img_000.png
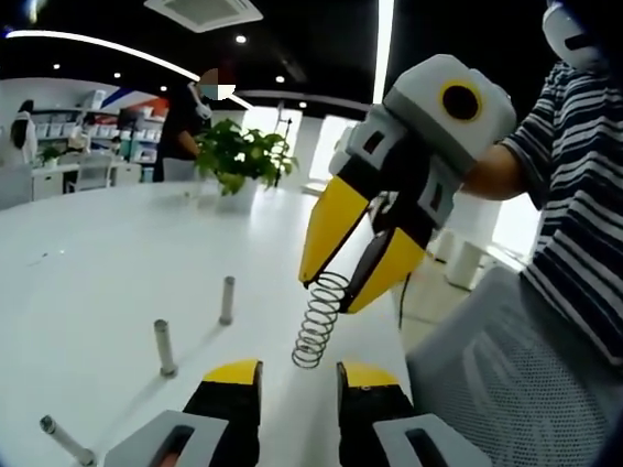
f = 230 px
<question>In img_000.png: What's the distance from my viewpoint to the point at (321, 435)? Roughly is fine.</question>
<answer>~5 inches.</answer>
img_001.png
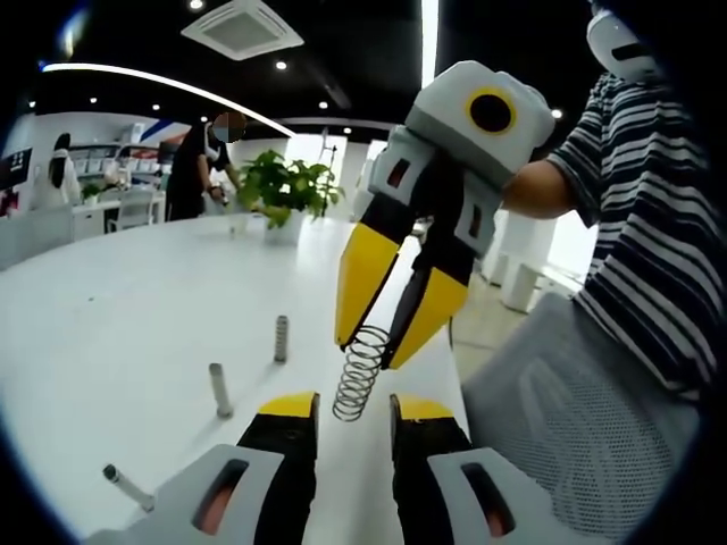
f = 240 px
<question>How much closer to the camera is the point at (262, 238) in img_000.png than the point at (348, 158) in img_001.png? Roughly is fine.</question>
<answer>157 inches.</answer>
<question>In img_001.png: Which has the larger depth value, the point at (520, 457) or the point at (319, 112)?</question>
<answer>The point at (319, 112).</answer>
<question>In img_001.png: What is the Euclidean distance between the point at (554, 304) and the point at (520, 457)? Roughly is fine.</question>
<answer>~7 inches.</answer>
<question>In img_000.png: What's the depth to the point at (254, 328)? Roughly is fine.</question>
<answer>~10 inches.</answer>
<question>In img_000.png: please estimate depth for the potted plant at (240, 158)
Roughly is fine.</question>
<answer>~29 inches.</answer>
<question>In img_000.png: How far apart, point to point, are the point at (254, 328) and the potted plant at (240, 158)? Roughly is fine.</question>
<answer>~25 inches.</answer>
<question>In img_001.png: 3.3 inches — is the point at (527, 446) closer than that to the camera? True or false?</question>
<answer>False.</answer>
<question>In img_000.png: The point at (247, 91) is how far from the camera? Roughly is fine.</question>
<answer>~170 inches.</answer>
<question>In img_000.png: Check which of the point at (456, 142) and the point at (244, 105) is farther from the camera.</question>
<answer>The point at (244, 105).</answer>
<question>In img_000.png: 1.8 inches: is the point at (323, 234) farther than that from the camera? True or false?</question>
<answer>True.</answer>
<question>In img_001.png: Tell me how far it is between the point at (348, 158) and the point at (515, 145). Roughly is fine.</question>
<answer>~202 inches.</answer>
